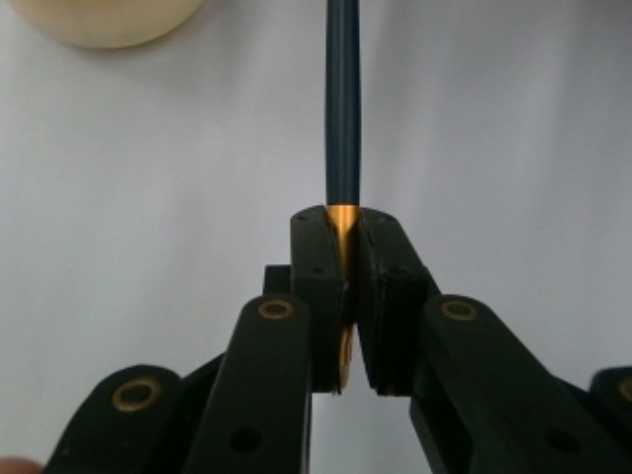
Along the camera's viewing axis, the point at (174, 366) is 16.8 centimeters out.
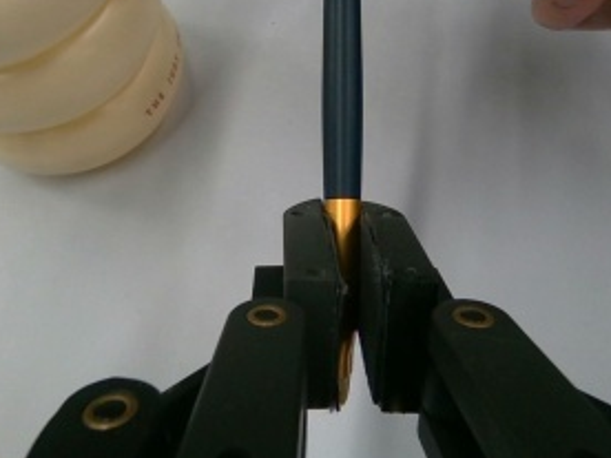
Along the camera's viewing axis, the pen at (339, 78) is 10.4 centimeters out.
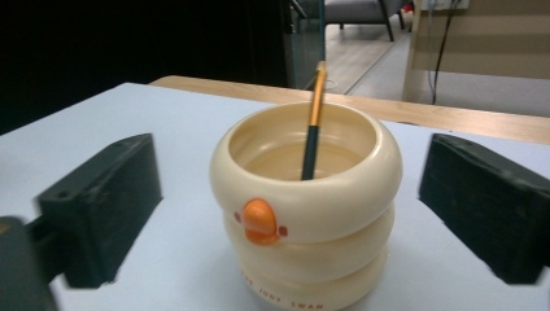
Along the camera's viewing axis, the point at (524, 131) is 31.9 centimeters out.
